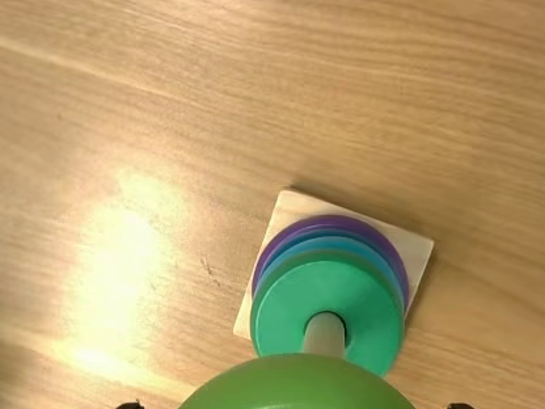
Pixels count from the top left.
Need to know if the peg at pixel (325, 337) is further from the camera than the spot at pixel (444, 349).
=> Nope
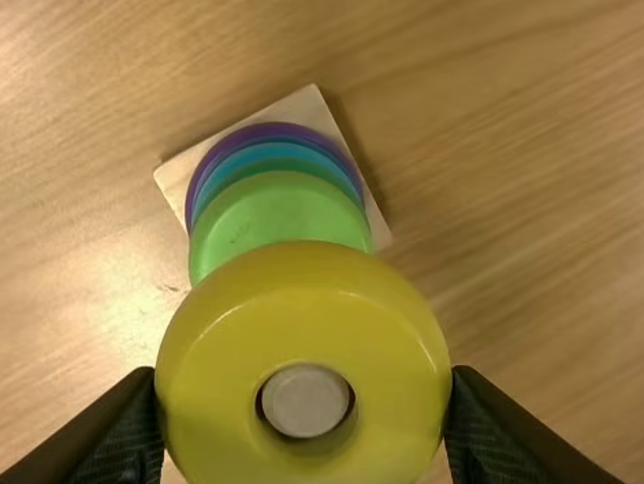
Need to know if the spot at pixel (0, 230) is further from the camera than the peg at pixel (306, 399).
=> Yep
